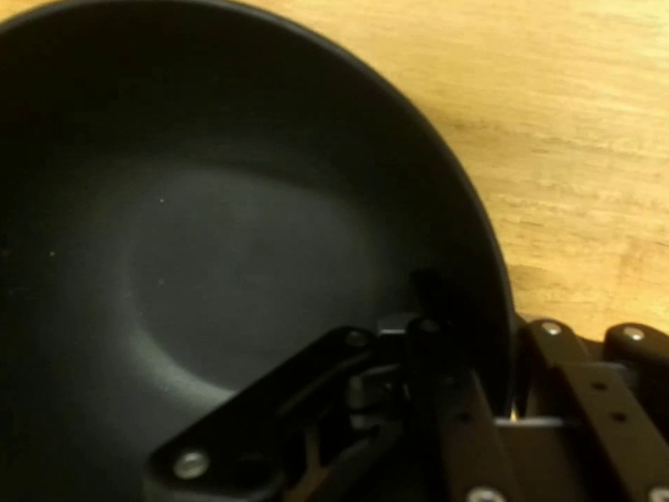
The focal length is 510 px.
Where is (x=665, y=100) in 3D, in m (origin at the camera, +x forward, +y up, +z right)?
(0.166, 0.050, 0.110)

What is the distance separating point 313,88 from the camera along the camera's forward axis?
13.1 cm

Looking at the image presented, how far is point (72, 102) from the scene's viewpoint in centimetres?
14.4

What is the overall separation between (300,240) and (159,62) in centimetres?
7.7

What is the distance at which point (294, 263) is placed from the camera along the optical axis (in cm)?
19.0

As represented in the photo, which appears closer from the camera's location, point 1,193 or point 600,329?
point 1,193

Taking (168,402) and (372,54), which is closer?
(372,54)

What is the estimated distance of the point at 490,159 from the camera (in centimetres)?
17.6

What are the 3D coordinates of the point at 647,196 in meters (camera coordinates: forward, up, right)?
(0.175, 0.019, 0.110)

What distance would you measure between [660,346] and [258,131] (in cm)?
12.5

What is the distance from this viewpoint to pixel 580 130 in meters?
0.17

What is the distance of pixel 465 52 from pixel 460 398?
0.395 feet

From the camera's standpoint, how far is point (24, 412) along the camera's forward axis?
183 mm

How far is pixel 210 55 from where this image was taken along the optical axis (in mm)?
128

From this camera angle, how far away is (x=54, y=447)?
0.611 ft

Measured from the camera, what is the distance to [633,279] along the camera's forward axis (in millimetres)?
185

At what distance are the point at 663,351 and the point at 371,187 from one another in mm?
93

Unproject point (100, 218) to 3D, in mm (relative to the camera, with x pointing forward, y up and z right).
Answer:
(185, 11, -83)

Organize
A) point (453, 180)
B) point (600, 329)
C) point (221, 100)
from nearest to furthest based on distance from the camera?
point (453, 180) → point (221, 100) → point (600, 329)

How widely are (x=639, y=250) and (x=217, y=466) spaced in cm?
16.6

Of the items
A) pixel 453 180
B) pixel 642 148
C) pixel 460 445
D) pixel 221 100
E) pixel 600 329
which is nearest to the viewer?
pixel 460 445

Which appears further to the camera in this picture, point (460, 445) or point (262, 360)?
point (262, 360)

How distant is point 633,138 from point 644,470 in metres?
0.13
